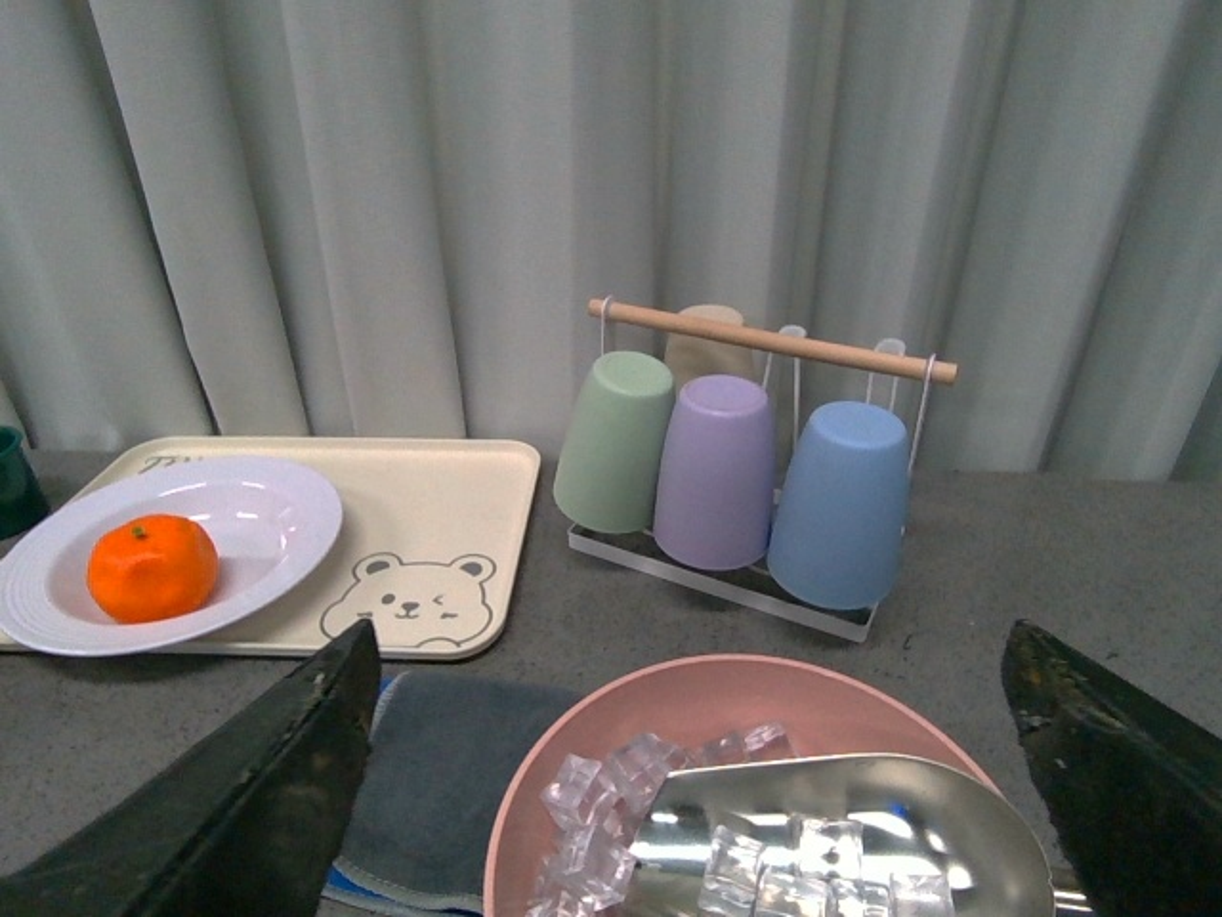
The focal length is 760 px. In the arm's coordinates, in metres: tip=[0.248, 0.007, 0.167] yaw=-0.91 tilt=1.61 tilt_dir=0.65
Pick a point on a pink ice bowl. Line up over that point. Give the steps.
Pink ice bowl: pixel (556, 805)
Where the gripper would land: below the picture
Gap right in the picture ≈ -0.035 m
Gap up in the picture ≈ 0.132 m
Picture right, in the arm's axes = (cos(yaw), sin(yaw)) = (cos(-0.91), sin(-0.91)) = (0.614, -0.790)
Picture up, in the arm's axes = (-sin(yaw), cos(yaw)) = (0.790, 0.614)
Move = gap right × picture right + gap up × picture up = -0.035 × (0.614, -0.790) + 0.132 × (0.790, 0.614) = (0.083, 0.109) m
New position = tip + move = (0.248, 0.007) + (0.083, 0.109) = (0.331, 0.116) m
Length of the move = √(0.083² + 0.109²) = 0.137 m
Lined up to begin with (within 0.02 m)? 0.137 ≥ 0.02, so no
